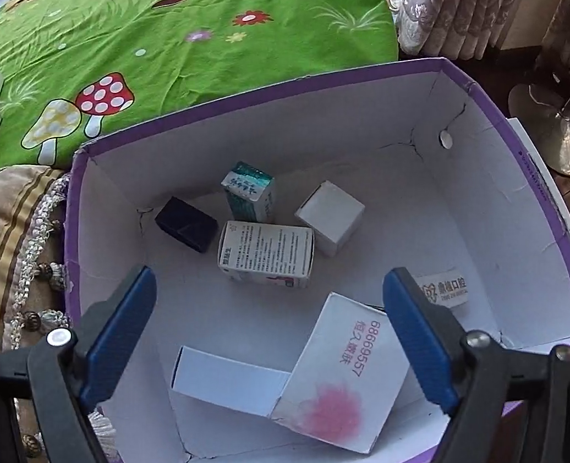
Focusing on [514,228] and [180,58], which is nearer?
[514,228]

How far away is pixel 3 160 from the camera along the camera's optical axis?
0.21 metres

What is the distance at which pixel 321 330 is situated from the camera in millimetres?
197

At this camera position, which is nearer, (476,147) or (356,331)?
(356,331)

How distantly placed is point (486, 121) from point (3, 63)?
0.53 meters

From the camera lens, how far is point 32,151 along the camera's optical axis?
0.21m

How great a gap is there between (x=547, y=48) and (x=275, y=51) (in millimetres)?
1513

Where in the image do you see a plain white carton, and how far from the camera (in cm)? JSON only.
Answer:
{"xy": [226, 378], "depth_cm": 21.9}

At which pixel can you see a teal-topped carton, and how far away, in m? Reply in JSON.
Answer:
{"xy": [249, 192], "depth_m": 0.234}

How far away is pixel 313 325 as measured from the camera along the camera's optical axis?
26.6cm

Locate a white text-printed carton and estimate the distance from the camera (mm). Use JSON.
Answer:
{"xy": [265, 254], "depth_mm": 251}

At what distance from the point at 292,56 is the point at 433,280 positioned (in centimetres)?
21.8

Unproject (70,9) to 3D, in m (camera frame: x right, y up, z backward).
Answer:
(-0.284, 0.279, -0.306)

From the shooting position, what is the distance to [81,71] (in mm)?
250

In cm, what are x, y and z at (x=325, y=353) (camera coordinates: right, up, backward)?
(2.4, -7.3, -19.1)

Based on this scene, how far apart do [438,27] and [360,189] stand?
0.87 meters

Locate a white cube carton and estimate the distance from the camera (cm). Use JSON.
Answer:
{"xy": [328, 217], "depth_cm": 25.8}

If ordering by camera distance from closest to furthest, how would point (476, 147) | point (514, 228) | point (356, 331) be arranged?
point (356, 331), point (514, 228), point (476, 147)

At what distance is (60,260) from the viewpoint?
17.9 cm

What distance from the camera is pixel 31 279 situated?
0.485 feet

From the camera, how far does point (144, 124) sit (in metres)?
0.21

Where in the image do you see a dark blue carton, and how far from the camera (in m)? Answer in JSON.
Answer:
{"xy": [188, 222], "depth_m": 0.281}
